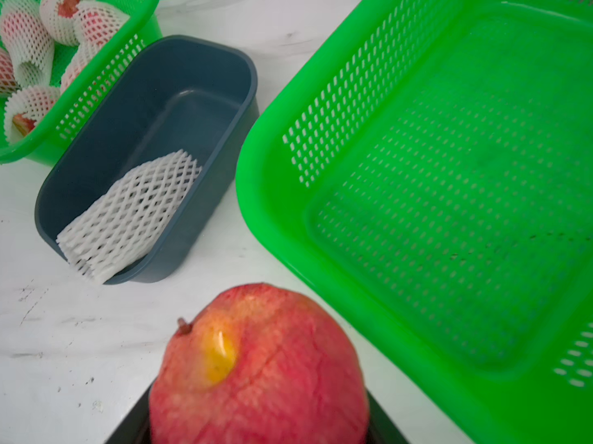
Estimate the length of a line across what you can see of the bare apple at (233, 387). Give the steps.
Actual span ≈ 5.1 cm
Opposite edges: (153, 387), (364, 387)
Apparent span = 364 − 153 = 211 px
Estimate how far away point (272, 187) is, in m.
0.20
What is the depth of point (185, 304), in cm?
27.4
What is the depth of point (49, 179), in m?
0.28
